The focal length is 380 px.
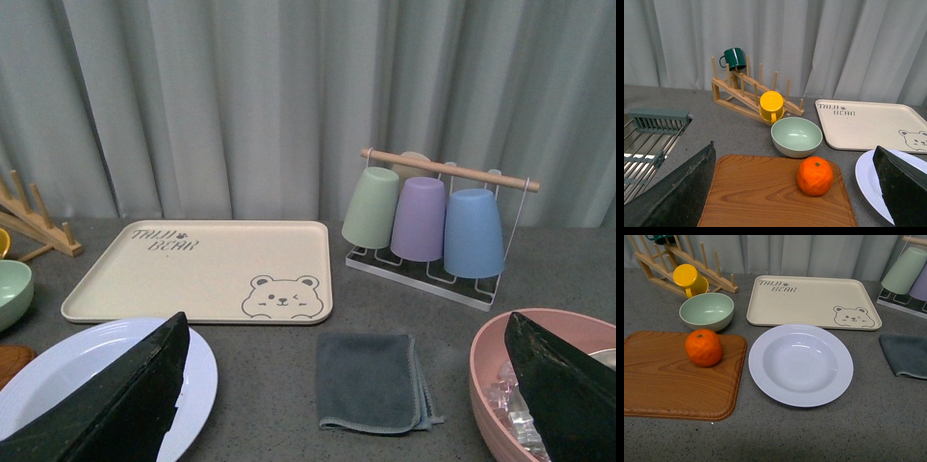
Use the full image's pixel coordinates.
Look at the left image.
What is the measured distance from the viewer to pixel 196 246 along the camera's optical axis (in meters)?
0.698

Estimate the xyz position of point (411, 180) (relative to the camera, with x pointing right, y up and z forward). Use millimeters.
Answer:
(147, 79, 550)

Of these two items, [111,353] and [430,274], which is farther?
[430,274]

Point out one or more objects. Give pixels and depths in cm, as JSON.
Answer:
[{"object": "plate", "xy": [68, 356], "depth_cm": 43.1}]

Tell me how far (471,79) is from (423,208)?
31.3 centimetres

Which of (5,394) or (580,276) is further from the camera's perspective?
(580,276)

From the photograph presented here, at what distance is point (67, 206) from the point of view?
776mm

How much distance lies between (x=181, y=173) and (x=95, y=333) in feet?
1.171

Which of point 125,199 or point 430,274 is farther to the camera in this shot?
point 125,199

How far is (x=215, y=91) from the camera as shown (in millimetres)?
659

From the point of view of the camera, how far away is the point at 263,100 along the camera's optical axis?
0.659 metres

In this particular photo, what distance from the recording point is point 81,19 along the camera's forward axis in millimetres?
586

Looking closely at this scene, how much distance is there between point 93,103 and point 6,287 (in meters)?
0.326

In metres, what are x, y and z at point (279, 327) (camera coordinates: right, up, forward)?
(-0.040, -0.124, 0.522)

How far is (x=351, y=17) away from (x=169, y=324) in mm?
648

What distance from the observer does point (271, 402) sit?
0.417 metres

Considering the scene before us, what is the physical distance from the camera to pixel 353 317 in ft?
1.762

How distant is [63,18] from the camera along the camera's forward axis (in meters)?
0.615
